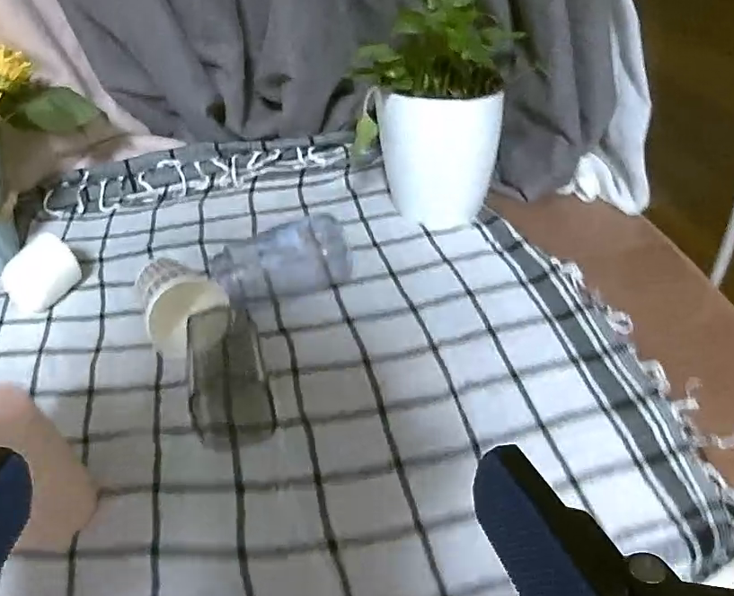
If you measured straight from the spot at pixel column 383, row 232 to the spot at pixel column 597, row 253 with a ruler, what would you get? Use a full sentence.

The Euclidean distance from the spot at pixel column 383, row 232 to the spot at pixel column 597, row 253 measures 24.8 cm.

Depth reading at the spot at pixel column 597, row 253? Use a full sentence.

Looking through the camera, the spot at pixel column 597, row 253 is about 59.2 cm away.

Find the depth of the spot at pixel column 440, row 165. Use a full sentence.

The depth of the spot at pixel column 440, row 165 is 56.6 cm.

